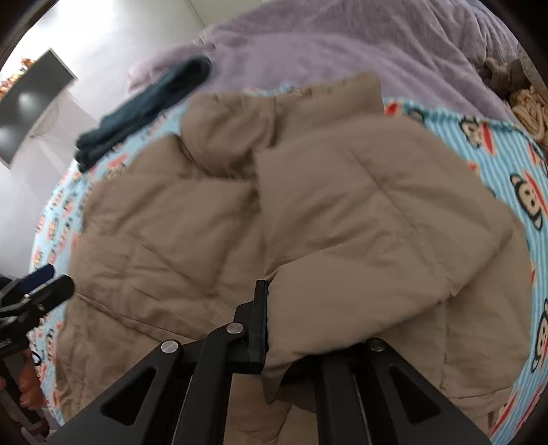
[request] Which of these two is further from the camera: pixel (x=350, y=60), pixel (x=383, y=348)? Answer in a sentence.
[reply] Pixel (x=350, y=60) is further.
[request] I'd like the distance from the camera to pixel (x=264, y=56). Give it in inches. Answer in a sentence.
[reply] It's 14.5 in away.
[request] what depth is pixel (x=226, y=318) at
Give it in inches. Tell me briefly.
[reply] Looks like 6.5 in.
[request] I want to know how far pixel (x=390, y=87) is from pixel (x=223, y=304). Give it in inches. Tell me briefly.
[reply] Around 15.1 in.
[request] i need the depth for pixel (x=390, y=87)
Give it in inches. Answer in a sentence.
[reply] I'd estimate 9.3 in.
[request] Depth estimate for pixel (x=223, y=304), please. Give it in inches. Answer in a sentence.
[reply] The camera is 6.8 in from pixel (x=223, y=304).
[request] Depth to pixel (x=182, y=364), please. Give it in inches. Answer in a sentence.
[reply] That's 2.4 in.
